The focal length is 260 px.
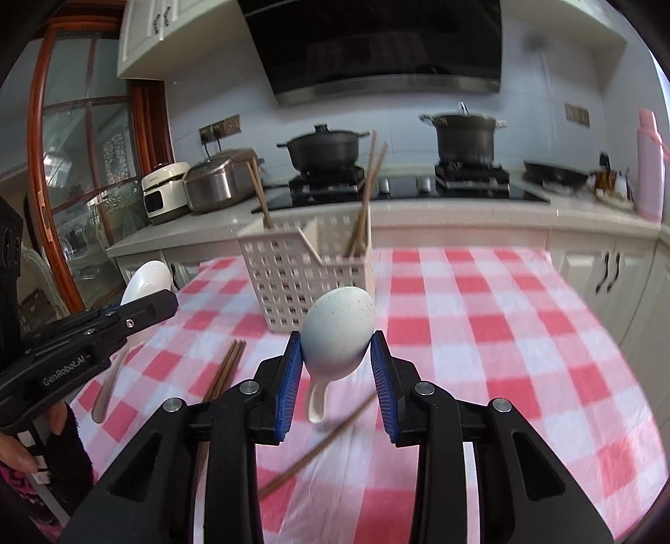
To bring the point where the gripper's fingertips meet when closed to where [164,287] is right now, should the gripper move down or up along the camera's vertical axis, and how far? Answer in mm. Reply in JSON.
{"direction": "up", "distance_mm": 30}

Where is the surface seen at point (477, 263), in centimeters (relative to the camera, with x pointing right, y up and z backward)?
(27.3, 2.5, -45.1)

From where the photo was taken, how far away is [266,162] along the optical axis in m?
1.100

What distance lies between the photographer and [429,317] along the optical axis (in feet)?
1.099

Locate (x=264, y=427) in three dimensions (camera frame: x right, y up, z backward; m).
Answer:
(-0.021, -0.043, -0.063)

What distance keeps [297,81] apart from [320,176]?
1.508 ft

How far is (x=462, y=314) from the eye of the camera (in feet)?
1.078

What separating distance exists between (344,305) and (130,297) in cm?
13.7

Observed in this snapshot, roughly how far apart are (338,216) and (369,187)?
5.6 centimetres

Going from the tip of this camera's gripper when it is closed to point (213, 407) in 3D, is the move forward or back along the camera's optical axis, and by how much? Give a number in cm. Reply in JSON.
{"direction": "back", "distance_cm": 6.1}

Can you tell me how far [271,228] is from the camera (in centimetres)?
33.9

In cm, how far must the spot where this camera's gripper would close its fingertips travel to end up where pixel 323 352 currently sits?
2.2

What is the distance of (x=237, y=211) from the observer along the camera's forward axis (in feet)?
2.501

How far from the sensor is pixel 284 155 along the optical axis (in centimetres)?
106.9

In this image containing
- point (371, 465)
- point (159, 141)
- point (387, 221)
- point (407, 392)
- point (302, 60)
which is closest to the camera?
point (407, 392)

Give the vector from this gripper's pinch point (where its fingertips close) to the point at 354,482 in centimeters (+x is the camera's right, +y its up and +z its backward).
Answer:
(1.3, -12.9, -3.0)

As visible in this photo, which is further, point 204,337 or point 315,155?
point 315,155

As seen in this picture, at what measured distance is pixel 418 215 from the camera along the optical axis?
50.1cm

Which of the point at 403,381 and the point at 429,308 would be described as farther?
the point at 429,308

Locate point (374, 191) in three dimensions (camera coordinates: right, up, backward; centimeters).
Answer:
(10.0, 22.6, -65.9)

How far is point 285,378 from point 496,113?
4.020 ft

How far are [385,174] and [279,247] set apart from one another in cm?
84.3

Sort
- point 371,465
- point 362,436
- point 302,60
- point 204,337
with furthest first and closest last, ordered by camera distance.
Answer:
point 302,60
point 204,337
point 362,436
point 371,465

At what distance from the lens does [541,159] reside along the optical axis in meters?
0.809

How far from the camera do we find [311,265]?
0.930 feet

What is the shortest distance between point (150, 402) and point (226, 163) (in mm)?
800

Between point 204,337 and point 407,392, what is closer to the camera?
point 407,392
